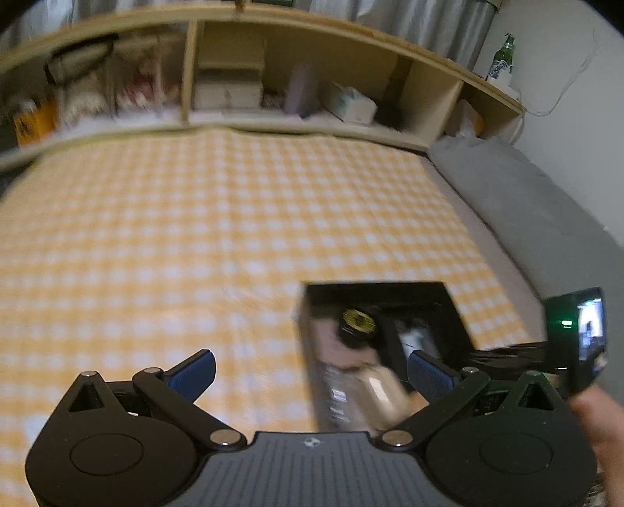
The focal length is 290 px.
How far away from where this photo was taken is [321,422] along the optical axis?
250 mm

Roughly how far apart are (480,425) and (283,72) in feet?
2.965

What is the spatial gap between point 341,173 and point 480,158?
0.409m

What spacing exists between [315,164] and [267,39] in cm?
44.0

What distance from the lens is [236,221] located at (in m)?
0.438

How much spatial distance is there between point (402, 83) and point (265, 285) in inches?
35.28

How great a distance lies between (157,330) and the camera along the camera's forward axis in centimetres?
30.7

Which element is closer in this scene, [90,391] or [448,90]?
[90,391]

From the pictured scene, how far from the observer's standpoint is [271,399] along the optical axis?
291 millimetres

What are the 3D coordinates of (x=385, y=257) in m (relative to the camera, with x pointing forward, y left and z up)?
(0.464, -0.122, 0.044)

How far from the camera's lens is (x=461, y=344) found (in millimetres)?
323

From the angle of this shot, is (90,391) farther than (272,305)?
No

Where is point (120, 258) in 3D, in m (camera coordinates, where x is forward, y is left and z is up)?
(0.343, 0.265, 0.037)

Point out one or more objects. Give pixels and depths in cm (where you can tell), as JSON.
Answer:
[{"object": "green bottle", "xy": [500, 58]}, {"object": "box", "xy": [390, 296], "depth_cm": 36.6}]

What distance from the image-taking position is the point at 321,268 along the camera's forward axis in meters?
0.424

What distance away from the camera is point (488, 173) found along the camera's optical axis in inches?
23.79

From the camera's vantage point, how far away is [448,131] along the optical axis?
82.6 centimetres

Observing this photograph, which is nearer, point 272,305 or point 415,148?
point 272,305
